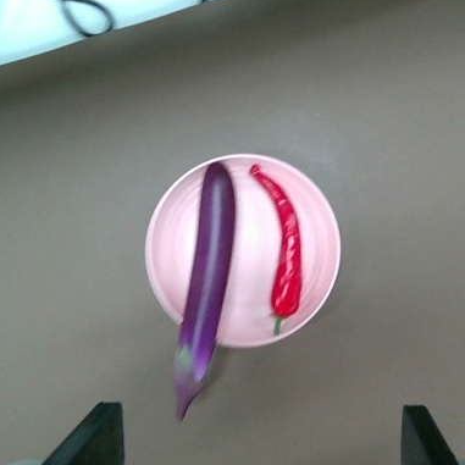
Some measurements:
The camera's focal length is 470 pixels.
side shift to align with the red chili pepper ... Right 1mm
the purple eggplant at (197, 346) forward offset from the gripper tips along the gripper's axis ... 287mm
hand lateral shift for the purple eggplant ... Left 84mm
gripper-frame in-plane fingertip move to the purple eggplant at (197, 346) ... Left 84mm / down 69mm
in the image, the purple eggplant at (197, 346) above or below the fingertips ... Above
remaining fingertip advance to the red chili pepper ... 336mm
